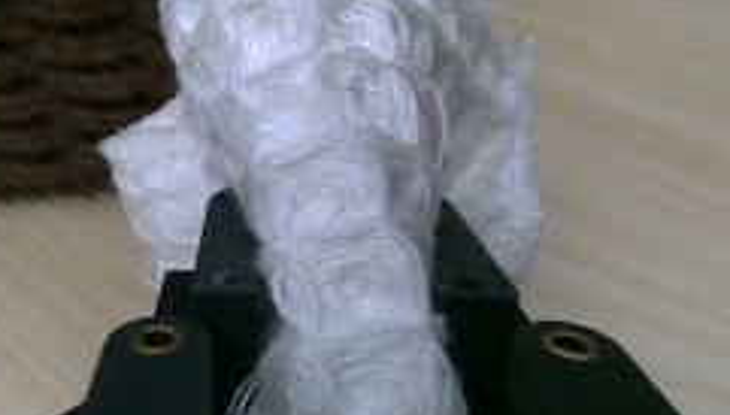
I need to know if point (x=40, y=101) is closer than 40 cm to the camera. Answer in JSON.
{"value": true}
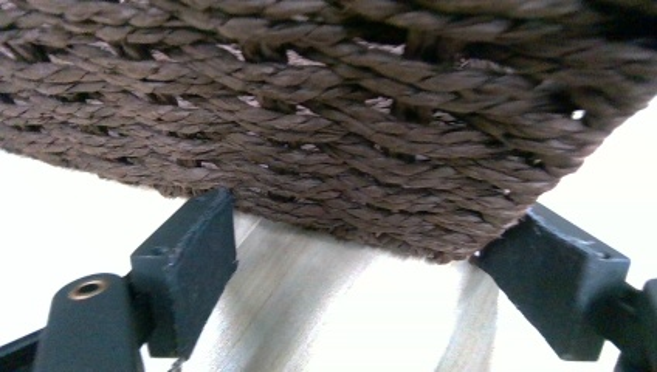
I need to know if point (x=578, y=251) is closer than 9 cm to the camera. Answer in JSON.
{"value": true}
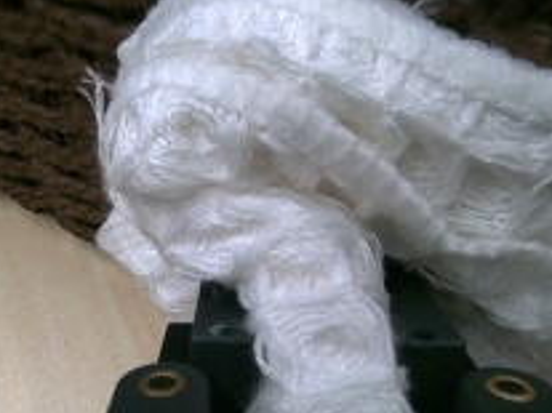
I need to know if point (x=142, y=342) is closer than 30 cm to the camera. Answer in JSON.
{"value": true}
